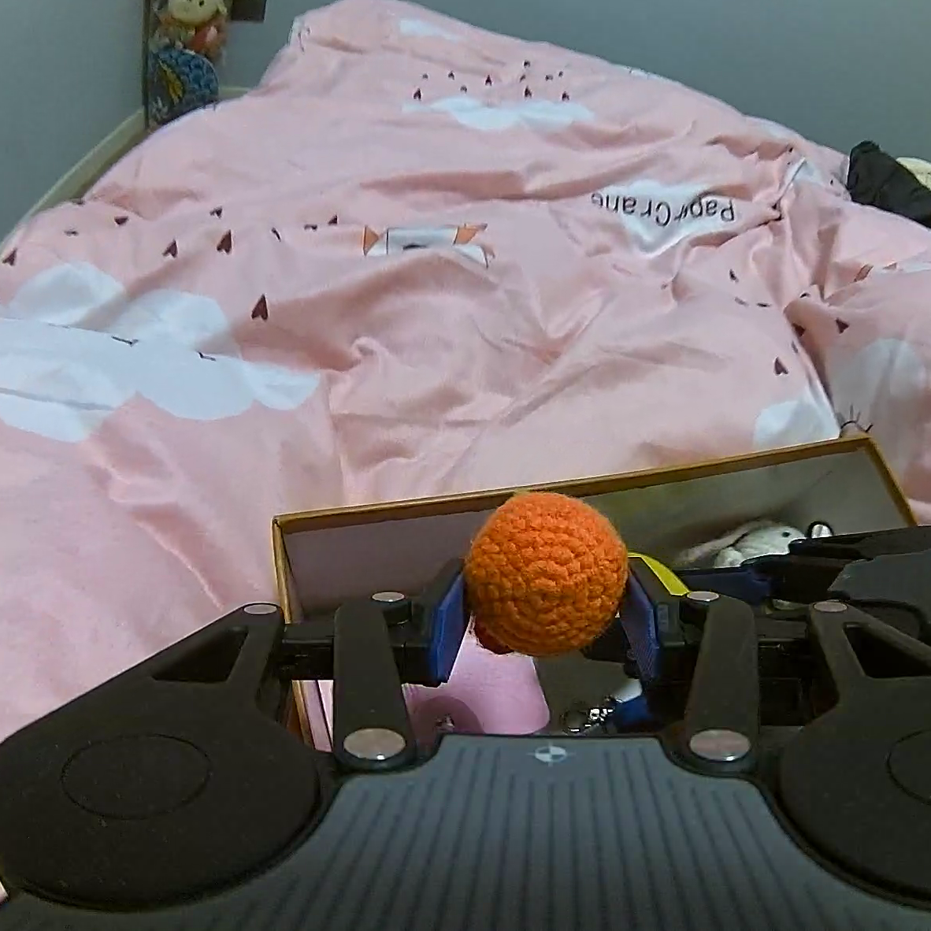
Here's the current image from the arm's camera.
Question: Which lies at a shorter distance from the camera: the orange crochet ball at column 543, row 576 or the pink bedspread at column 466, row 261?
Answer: orange crochet ball

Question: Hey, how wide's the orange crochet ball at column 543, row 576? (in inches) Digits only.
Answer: 1.4

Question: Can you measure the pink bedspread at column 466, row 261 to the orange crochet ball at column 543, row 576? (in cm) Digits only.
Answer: 28.2

